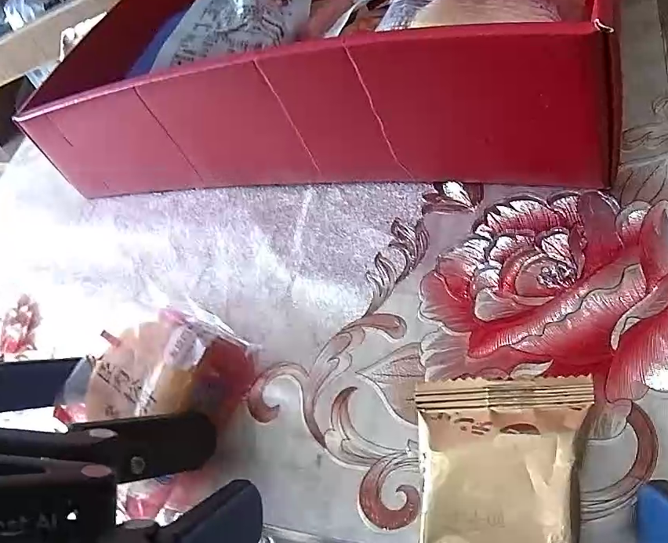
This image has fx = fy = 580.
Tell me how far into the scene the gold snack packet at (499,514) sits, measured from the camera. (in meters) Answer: approx. 0.134 m
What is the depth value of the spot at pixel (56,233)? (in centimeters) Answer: approx. 31.0 cm
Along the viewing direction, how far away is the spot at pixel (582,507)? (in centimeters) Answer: approx. 13.3 cm
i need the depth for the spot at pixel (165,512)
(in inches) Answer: approx. 7.0 in
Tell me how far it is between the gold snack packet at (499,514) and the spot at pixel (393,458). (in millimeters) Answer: approx. 39 mm
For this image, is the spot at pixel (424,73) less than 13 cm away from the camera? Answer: no
